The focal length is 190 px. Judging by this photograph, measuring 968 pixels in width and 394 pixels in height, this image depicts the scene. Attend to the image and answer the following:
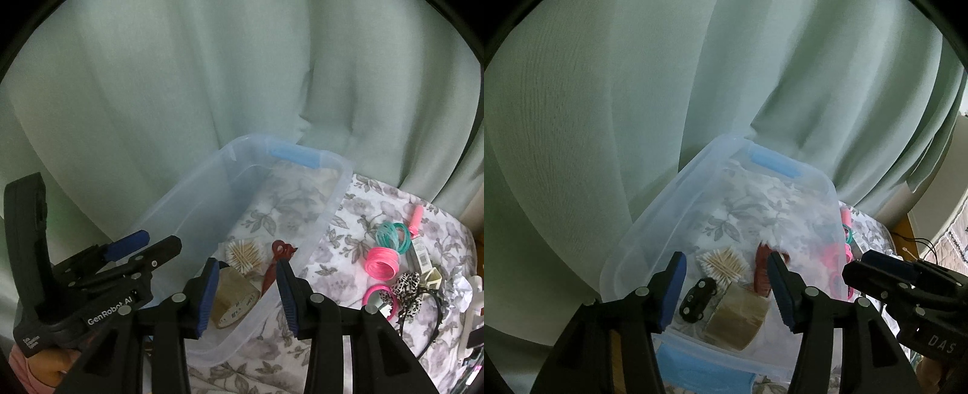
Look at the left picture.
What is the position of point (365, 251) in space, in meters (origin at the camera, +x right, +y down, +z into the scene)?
(0.227, 0.072, 0.294)

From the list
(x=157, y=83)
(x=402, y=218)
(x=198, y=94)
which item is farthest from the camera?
(x=402, y=218)

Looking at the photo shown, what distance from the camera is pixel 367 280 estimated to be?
258 millimetres

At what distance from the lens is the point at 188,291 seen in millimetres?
85

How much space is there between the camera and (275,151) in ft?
0.973

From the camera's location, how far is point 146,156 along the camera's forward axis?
0.859 feet

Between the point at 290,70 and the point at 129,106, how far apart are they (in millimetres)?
307

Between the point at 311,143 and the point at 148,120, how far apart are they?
1.284ft

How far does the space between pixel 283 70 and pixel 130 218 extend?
0.386 metres

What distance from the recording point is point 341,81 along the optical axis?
25.3 centimetres

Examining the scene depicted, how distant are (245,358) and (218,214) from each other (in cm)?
25.9

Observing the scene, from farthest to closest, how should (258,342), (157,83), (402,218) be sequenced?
(402,218) → (258,342) → (157,83)

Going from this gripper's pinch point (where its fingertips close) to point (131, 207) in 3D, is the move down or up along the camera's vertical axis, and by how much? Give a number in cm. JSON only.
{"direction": "up", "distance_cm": 4.4}

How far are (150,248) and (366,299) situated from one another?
0.319 metres

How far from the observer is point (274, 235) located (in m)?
0.366

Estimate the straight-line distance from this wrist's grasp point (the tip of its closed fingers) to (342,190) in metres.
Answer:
0.145

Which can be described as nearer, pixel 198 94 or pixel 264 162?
pixel 198 94

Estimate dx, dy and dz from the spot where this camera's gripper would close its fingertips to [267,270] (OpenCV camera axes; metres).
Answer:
(0.037, 0.061, 0.174)

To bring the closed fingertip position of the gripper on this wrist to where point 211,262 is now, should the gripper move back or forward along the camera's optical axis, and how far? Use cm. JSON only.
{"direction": "back", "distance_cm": 1.9}

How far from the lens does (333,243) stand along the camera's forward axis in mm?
324

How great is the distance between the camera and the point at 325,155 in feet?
0.794

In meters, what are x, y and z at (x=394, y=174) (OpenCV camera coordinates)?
(0.360, -0.091, 0.334)

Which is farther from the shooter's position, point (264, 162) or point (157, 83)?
point (264, 162)

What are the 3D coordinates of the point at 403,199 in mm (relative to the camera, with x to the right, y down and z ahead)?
(390, -31, 331)

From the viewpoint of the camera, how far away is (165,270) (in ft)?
0.919

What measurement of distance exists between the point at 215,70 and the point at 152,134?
0.193 meters
